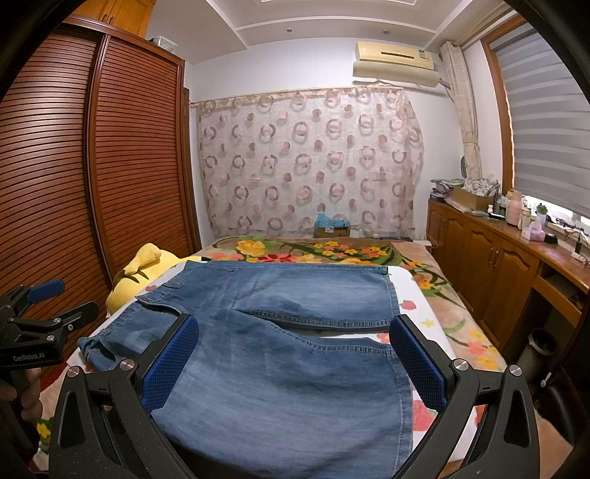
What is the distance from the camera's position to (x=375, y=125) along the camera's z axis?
71.43 inches

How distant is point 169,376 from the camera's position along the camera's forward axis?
0.076m

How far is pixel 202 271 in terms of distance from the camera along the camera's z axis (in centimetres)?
41.6

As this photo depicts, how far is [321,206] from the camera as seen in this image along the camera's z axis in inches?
85.42

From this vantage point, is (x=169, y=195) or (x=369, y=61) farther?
(x=369, y=61)

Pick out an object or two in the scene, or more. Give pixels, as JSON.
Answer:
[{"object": "pants", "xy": [288, 361]}]

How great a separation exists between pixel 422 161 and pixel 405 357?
230.3cm

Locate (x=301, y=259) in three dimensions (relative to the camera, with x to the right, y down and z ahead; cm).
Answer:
(5.3, 2.1, 127.8)

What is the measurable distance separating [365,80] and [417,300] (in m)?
2.261

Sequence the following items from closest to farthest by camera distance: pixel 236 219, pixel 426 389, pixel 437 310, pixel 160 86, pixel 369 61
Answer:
pixel 426 389, pixel 437 310, pixel 160 86, pixel 369 61, pixel 236 219

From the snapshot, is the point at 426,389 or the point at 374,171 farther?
the point at 374,171

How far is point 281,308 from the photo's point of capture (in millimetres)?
278

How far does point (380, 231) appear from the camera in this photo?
211.9 cm

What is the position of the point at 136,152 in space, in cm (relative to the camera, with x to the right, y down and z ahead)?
(-77.4, -51.4, 89.9)

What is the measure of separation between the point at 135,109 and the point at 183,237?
844 mm

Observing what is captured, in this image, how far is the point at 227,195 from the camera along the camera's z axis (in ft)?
7.367

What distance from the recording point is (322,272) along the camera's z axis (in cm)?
37.3

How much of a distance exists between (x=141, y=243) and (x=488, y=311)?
203.1cm
